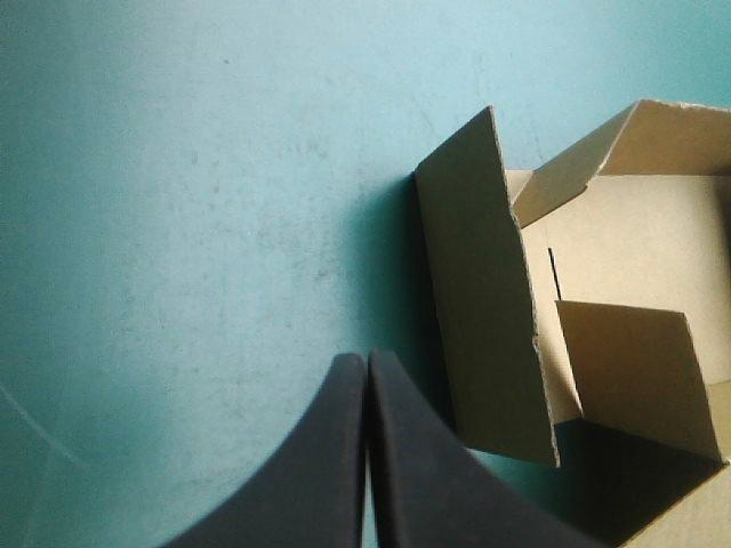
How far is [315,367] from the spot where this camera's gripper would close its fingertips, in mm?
213

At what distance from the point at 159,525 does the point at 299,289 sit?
0.139 meters

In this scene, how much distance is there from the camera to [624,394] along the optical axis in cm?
35.5

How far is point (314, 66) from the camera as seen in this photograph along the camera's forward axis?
37.8cm

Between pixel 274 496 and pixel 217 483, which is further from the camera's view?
pixel 217 483

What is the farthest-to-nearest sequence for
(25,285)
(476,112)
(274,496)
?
1. (476,112)
2. (25,285)
3. (274,496)

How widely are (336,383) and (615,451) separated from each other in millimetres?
341

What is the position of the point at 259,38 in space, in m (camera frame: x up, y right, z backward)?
(0.133, -0.065, -0.364)

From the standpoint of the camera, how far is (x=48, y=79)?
304 millimetres

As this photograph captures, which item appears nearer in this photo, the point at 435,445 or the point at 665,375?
the point at 435,445

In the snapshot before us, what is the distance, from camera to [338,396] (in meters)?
0.096

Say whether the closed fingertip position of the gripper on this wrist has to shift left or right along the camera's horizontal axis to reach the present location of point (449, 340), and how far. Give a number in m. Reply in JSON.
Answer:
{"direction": "right", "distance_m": 0.054}

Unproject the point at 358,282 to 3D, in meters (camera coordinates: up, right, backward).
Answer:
(-0.023, -0.002, -0.353)

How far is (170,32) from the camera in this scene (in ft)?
1.113

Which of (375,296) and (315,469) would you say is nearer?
(315,469)

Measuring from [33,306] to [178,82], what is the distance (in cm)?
14.7

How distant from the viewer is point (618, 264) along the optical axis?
44.4 cm

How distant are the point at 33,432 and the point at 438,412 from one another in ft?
0.716

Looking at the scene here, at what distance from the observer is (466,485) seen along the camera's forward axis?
70 mm

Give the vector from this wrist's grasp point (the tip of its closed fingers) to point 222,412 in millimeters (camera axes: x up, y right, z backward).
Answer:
(-56, -74, -176)

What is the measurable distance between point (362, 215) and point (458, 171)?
7.0 cm

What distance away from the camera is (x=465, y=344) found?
0.338m

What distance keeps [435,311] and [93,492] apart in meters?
0.215

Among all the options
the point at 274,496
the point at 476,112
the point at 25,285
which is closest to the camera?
the point at 274,496

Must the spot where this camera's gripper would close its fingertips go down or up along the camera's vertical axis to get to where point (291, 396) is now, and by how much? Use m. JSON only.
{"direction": "down", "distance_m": 0.053}

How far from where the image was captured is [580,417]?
392 millimetres

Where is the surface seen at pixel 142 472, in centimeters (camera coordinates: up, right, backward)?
(-11.0, -10.6, -27.7)
